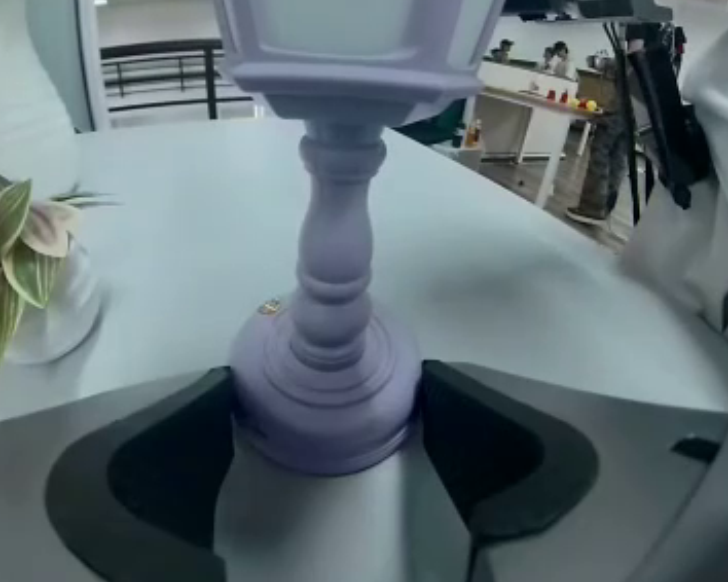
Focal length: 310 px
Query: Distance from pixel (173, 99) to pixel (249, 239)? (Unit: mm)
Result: 2470
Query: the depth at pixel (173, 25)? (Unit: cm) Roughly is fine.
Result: 188
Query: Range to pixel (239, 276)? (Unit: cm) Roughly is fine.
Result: 17
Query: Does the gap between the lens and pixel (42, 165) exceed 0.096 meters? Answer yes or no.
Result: Yes.
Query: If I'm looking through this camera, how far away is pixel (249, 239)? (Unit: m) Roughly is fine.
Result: 0.19
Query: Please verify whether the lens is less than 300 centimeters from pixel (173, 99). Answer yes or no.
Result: Yes.
